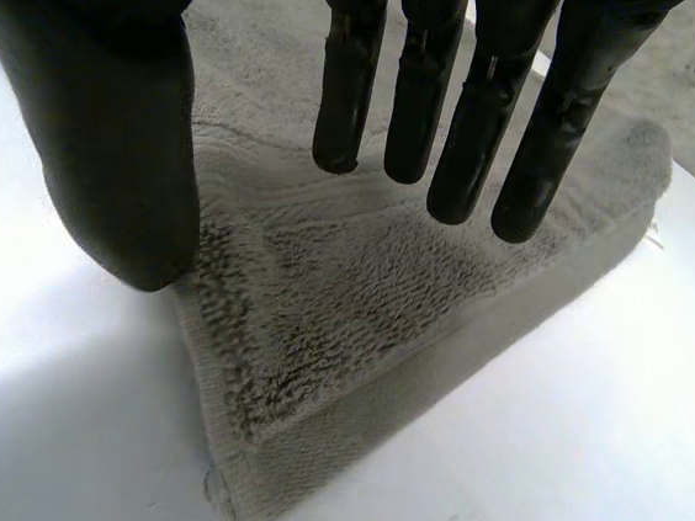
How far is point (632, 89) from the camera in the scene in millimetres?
541

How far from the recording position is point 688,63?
503mm

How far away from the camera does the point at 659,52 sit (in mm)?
516

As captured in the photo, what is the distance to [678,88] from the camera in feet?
1.69

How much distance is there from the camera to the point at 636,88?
0.54m

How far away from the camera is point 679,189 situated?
47.0 cm

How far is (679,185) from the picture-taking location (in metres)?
0.47

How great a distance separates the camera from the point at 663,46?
51.1 centimetres
